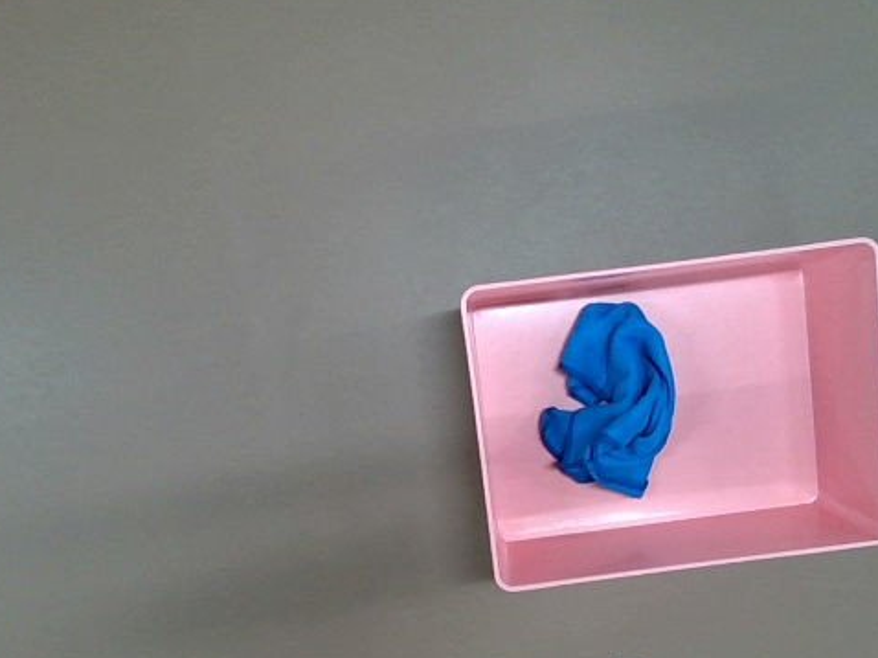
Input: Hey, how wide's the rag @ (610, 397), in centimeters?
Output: roughly 9.5 centimeters
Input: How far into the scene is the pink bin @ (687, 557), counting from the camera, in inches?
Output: roughly 22.7 inches
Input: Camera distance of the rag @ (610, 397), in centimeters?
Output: roughly 61.5 centimeters
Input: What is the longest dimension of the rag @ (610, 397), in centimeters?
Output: roughly 15.6 centimeters
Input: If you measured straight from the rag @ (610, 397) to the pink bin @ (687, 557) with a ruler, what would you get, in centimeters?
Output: roughly 14.7 centimeters
